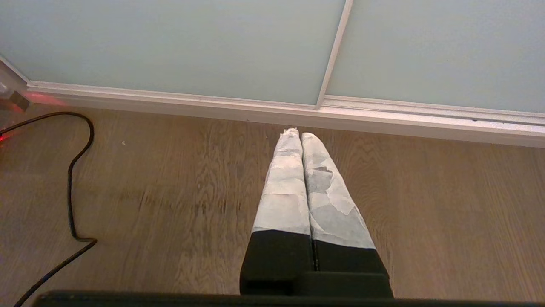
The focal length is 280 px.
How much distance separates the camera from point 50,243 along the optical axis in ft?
2.16

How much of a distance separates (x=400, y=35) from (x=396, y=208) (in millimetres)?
430

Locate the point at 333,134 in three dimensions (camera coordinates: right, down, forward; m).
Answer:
(0.174, -0.061, 0.816)

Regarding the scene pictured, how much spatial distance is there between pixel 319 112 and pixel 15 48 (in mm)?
772

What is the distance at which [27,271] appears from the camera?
63.0 cm

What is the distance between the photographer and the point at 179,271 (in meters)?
0.64

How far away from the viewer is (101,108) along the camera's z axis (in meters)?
0.82

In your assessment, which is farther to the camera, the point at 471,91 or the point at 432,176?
the point at 432,176

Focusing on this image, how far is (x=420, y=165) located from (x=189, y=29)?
27.51 inches

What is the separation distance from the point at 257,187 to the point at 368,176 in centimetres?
30.8

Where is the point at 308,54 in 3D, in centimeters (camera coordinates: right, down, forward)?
(7.4, -22.1, 60.3)

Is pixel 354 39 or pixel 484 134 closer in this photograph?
pixel 354 39

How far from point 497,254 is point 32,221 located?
3.839 ft

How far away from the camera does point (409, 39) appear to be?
546mm

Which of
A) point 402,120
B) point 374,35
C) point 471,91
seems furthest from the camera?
point 402,120

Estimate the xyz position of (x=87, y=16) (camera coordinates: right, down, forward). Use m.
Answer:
(-0.383, -0.284, 0.555)

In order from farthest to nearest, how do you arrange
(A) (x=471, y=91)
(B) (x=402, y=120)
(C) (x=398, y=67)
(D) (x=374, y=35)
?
1. (B) (x=402, y=120)
2. (A) (x=471, y=91)
3. (C) (x=398, y=67)
4. (D) (x=374, y=35)

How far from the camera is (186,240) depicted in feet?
2.21

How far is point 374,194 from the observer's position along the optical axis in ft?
2.44

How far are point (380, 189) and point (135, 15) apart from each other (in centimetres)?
71.0

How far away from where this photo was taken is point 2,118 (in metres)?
0.80

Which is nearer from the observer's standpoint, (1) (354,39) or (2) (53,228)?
(1) (354,39)

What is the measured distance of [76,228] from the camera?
2.211 feet
